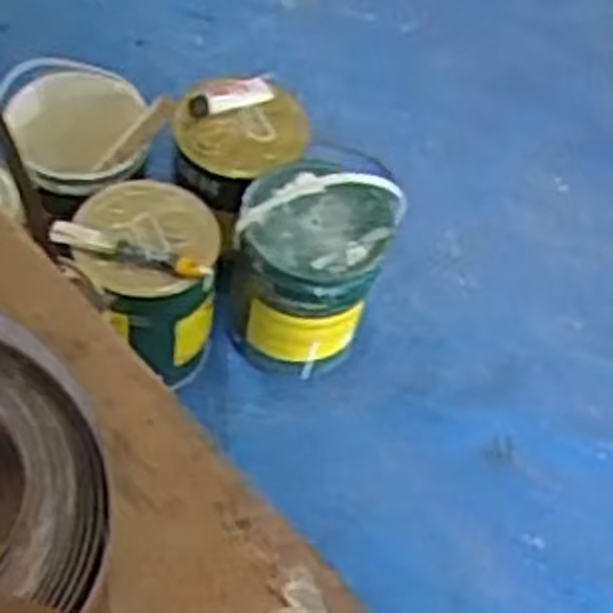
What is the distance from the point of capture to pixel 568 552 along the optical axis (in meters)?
1.30

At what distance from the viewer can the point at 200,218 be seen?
129.8cm

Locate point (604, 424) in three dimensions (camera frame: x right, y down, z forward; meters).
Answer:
(0.357, 0.143, 1.405)

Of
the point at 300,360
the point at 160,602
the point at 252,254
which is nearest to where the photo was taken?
the point at 160,602

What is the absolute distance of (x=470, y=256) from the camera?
60.39 inches

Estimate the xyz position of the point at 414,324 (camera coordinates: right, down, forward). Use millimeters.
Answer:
(136, 24, 1477)

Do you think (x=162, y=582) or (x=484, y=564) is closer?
(x=162, y=582)

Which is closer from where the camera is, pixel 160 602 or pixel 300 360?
pixel 160 602

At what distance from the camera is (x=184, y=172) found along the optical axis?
1338 mm

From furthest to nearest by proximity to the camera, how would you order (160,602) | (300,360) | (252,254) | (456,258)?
(456,258), (300,360), (252,254), (160,602)

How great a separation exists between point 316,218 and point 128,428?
2.685ft

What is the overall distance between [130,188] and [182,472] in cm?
85.9

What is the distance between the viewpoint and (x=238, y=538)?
47.0 cm

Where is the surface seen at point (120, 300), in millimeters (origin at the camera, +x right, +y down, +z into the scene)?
(-197, -7, 1209)

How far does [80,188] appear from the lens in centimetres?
128.9

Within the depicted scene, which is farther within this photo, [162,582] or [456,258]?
[456,258]

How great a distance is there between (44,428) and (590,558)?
3.258 ft

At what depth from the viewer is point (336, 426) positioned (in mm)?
1374

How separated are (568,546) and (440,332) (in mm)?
317

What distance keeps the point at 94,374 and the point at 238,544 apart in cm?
10.3

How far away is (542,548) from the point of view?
1.30m

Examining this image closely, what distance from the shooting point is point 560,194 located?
1.63 m

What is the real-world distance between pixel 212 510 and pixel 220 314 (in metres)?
0.90
